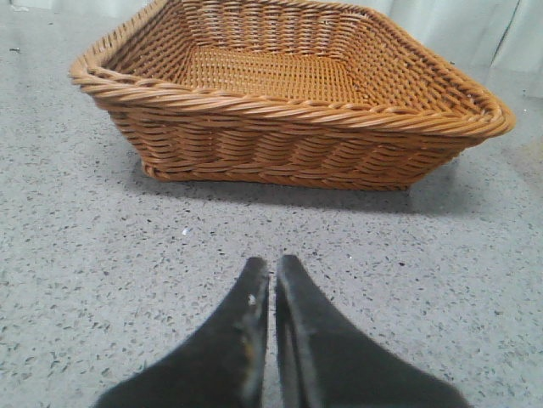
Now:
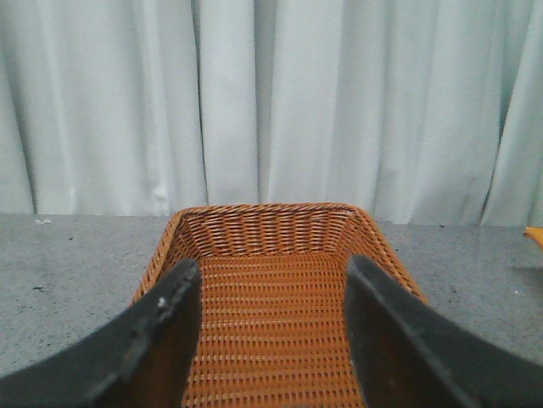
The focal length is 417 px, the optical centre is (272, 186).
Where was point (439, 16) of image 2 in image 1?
out of view
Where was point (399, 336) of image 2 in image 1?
on the gripper
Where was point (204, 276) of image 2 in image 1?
[198, 59]
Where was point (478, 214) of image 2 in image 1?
[492, 53]
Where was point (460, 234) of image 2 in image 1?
[470, 69]
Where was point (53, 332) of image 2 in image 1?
[32, 80]
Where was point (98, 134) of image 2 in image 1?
out of view
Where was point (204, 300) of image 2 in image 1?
[198, 73]
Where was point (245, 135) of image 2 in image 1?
out of view
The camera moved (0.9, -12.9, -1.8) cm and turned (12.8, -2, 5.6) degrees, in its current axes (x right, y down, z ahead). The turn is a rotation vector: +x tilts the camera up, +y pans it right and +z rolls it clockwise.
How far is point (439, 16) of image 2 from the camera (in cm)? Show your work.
Match in image 1: out of view, so can't triangulate
Estimated depth ≈ 56.3 cm
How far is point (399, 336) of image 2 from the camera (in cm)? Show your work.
Match in image 1: it moves with the camera, so can't triangulate
Estimated depth ≈ 7.7 cm
